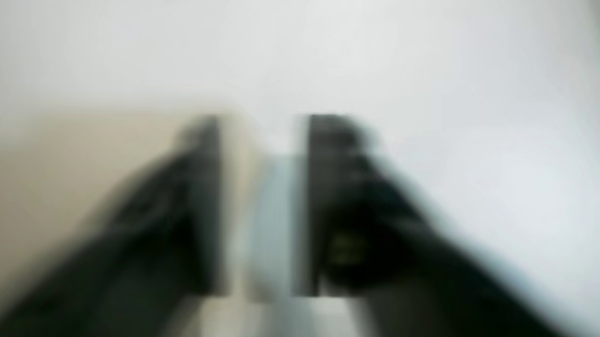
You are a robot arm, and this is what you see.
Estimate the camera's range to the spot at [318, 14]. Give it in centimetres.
Maybe 13.7 cm.
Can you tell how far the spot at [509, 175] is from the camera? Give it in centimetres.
14.6 cm from the camera.
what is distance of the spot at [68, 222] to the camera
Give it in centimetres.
Roughly 13.3 cm from the viewpoint.
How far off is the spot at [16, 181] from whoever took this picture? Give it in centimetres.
The spot at [16, 181] sits about 13.2 cm away.
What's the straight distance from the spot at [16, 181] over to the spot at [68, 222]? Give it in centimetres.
It's about 2.1 cm.
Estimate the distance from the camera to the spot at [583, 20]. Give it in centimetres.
Somewhere near 14.9 cm.
